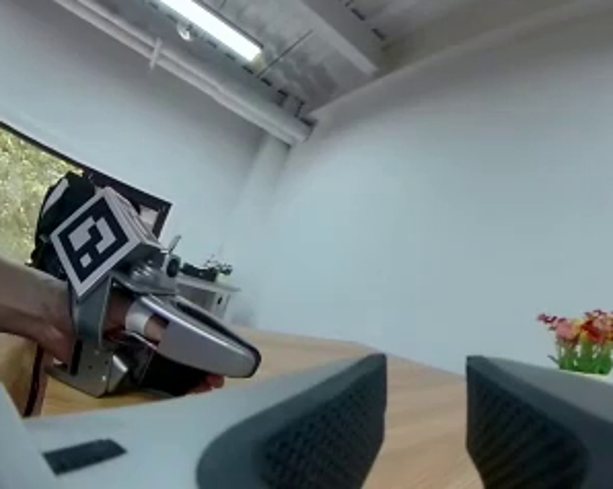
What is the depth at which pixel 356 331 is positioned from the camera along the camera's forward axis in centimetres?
181.7

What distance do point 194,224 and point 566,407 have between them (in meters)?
3.887

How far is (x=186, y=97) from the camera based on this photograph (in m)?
3.504

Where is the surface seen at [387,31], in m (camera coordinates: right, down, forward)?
(0.576, -1.790, 2.181)

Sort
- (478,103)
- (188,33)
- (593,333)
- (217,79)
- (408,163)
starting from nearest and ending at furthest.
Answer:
(593,333)
(478,103)
(408,163)
(188,33)
(217,79)

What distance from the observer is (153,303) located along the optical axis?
255 mm

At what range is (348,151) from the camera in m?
2.491

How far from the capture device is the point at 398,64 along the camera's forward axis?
2100mm

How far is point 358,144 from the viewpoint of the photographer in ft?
7.806

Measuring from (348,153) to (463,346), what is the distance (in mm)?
1789

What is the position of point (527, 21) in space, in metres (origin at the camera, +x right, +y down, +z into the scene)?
(1.189, -1.310, 1.185)

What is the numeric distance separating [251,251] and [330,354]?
2.778 m

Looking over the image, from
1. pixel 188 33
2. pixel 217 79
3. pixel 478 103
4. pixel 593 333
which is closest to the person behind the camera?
pixel 593 333

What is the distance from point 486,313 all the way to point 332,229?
4.466ft

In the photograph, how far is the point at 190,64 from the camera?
2848 mm

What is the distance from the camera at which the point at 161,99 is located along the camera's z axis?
3.395 m

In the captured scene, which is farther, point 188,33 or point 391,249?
point 188,33

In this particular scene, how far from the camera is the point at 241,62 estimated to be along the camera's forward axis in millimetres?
3325

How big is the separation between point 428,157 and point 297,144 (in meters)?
2.072

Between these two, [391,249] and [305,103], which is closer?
[391,249]

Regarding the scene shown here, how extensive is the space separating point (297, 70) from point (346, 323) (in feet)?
8.947

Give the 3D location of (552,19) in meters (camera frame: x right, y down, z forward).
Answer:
(1.295, -1.291, 1.080)
